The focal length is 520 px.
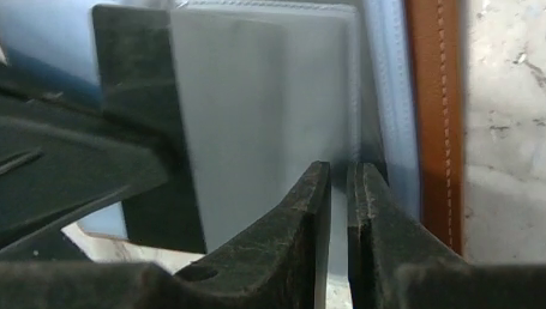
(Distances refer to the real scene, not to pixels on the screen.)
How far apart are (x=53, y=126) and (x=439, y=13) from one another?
11.1 cm

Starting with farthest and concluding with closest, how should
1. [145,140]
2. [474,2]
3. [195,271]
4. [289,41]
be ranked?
[145,140] → [289,41] → [474,2] → [195,271]

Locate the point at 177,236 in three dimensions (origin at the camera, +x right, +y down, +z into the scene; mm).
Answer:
(-31, 27, 187)

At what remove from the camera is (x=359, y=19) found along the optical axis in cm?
13.1

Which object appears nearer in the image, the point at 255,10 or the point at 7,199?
the point at 255,10

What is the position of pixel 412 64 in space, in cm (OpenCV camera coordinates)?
(3.6, -2.3, 12.9)

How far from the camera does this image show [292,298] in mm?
72

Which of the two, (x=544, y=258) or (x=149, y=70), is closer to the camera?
(x=544, y=258)

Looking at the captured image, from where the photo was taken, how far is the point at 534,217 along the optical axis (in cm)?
12.8

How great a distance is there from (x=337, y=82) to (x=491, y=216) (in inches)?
2.21

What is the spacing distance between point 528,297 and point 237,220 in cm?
14.8

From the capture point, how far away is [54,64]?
0.173 m

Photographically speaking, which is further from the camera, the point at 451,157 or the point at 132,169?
the point at 132,169

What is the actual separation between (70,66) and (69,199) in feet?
0.133

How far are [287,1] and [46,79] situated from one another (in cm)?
8.4

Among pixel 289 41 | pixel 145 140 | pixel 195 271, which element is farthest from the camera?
pixel 145 140

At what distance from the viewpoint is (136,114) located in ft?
0.546

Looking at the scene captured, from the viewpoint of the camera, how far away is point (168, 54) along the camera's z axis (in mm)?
156

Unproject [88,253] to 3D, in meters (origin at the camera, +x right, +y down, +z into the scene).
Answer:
(-0.093, 0.050, 0.293)

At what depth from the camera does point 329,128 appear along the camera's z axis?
0.147 metres

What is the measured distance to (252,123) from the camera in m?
0.157

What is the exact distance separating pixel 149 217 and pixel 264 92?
64mm

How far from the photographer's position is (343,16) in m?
0.133
